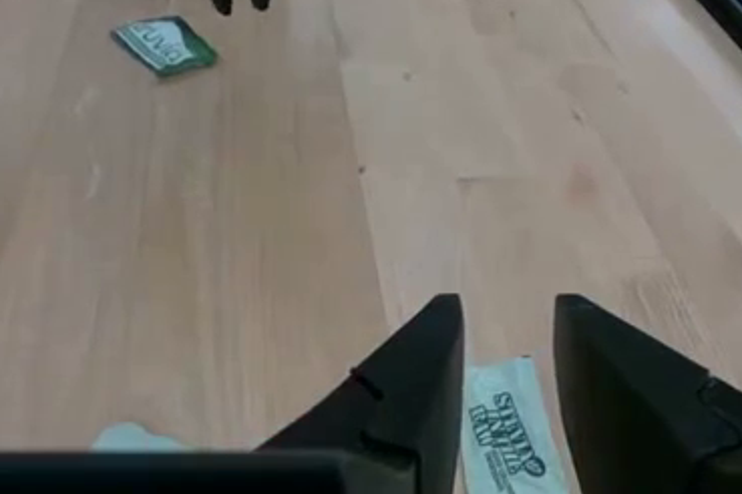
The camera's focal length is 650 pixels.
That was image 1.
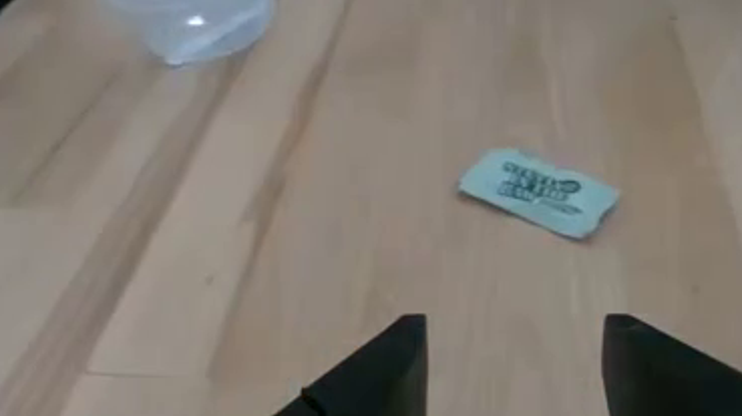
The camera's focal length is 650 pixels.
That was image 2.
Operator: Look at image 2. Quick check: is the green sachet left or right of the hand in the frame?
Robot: Right.
